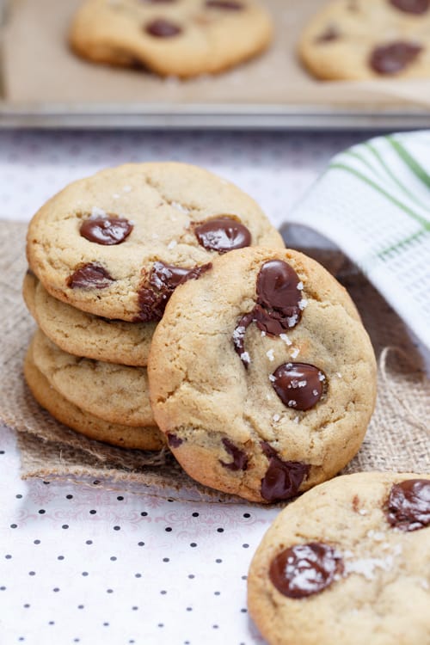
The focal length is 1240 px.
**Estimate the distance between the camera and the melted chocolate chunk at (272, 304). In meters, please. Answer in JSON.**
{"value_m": 0.394}

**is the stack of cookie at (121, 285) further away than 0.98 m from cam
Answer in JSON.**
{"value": false}

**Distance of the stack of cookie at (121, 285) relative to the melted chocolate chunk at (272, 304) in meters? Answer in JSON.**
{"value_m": 0.049}

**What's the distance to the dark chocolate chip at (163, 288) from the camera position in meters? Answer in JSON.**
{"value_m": 0.397}

